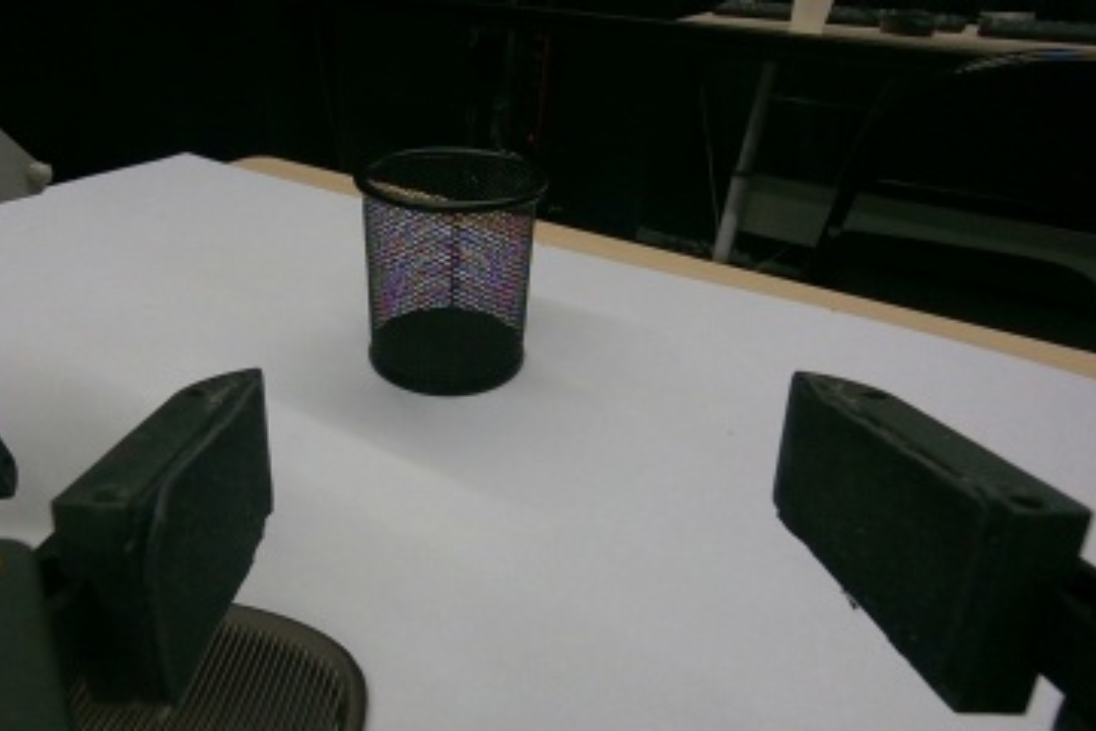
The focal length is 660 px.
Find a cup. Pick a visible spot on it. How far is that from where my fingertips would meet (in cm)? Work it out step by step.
Where the fingertips would meet: at (516, 403), depth ≈ 11.2 cm
Cup: at (473, 214), depth ≈ 27.6 cm
Forward = object depth - fingertip depth = 27.6 - 11.2 = 16.4 cm
Right of the fingertips ≈ -0.5 cm
Down from the fingertips ≈ -6.9 cm
Straight-line distance = √(forward² + right² + down²) = √(16.4² + (-0.5)² + (-6.9)²) = 17.8 cm
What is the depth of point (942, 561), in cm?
6.5
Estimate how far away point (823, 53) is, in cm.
96.0
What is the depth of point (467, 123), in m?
1.663
